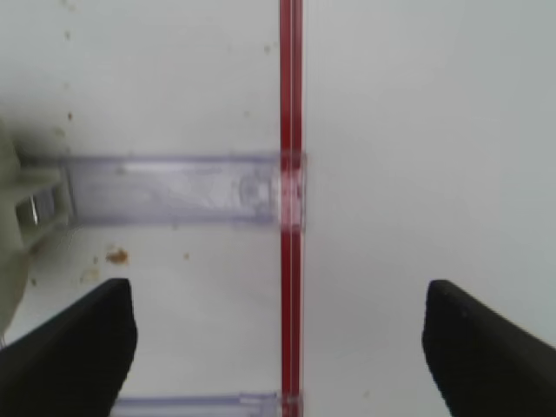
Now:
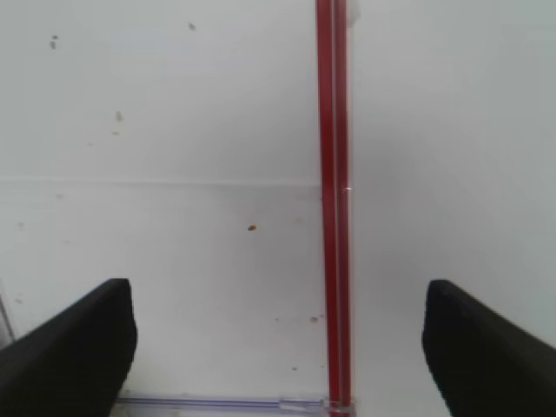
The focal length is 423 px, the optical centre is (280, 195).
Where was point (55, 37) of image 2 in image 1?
out of view
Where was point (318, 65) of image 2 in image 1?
out of view
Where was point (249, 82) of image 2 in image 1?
out of view
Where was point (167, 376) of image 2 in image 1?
[115, 132]
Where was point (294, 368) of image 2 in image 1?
[250, 118]
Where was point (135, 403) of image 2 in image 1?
[80, 168]
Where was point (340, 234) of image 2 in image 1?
out of view
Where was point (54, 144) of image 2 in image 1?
out of view
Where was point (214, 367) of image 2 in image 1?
[166, 118]
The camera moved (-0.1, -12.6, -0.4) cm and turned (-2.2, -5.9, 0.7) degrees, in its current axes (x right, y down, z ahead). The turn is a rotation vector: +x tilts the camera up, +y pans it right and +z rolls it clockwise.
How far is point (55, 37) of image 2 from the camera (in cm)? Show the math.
Same point in image 1: out of view, so can't triangulate
Depth by eye: about 15.8 cm
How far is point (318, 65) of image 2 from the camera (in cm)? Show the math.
Same point in image 1: out of view, so can't triangulate
Depth by eye: about 15.4 cm
